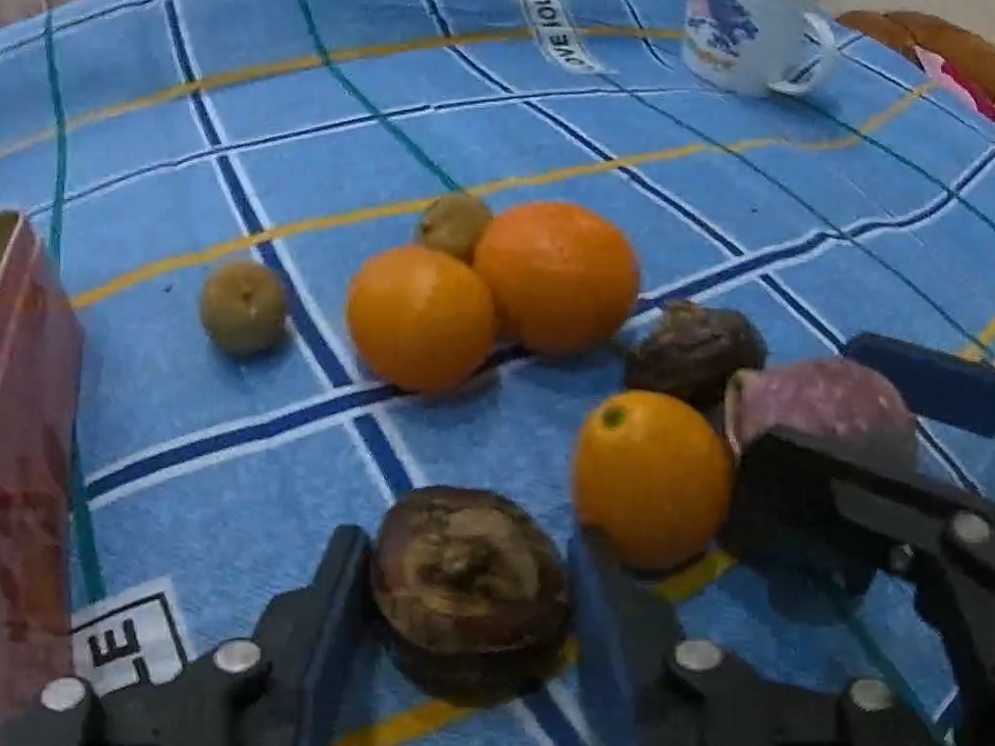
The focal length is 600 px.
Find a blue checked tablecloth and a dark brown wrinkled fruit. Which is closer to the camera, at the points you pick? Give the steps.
Blue checked tablecloth: at (682, 182), depth ≈ 23.7 cm
Dark brown wrinkled fruit: at (472, 594), depth ≈ 10.1 cm
Compare the depths: 10.1 < 23.7
Closer: dark brown wrinkled fruit
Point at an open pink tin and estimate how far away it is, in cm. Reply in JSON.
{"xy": [25, 408], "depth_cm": 11.3}
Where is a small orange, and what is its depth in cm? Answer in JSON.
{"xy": [650, 476], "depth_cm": 10.8}
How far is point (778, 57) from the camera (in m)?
0.319
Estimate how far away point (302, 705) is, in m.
0.070
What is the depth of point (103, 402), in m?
0.146
